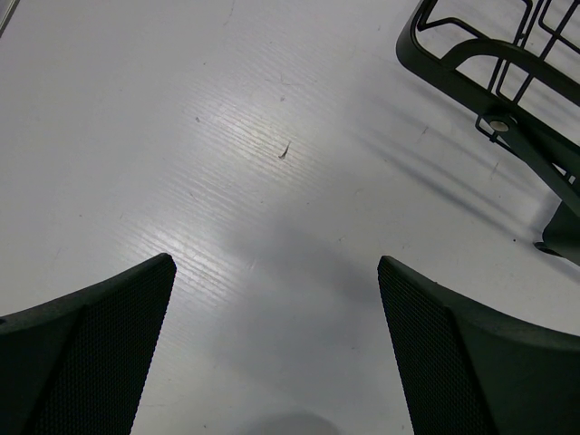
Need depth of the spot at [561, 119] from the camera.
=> 27cm
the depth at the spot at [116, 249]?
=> 27cm
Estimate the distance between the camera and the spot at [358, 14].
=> 27cm
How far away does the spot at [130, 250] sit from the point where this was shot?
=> 27cm
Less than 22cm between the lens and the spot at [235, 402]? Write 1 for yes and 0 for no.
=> 0
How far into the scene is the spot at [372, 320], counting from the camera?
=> 28cm
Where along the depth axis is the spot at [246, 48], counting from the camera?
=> 27cm
